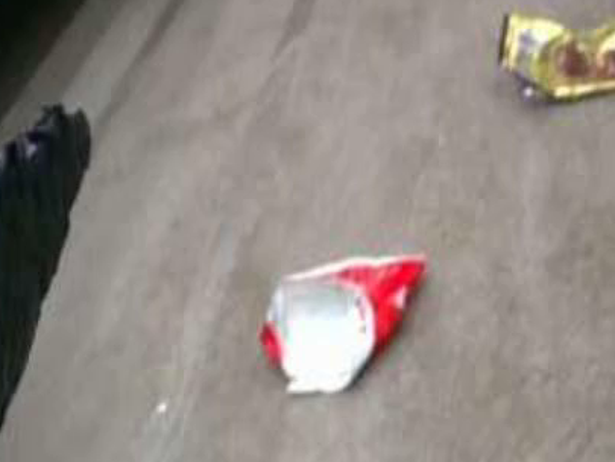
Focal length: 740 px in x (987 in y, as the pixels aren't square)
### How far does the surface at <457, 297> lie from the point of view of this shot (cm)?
roughly 68.4 cm

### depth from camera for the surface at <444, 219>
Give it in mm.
roughly 753 mm

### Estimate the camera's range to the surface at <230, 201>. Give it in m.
roughly 0.936 m

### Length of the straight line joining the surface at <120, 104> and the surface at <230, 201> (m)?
roughly 0.414 m

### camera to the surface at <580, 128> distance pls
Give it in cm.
roughly 75.0 cm

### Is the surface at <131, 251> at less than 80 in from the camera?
yes

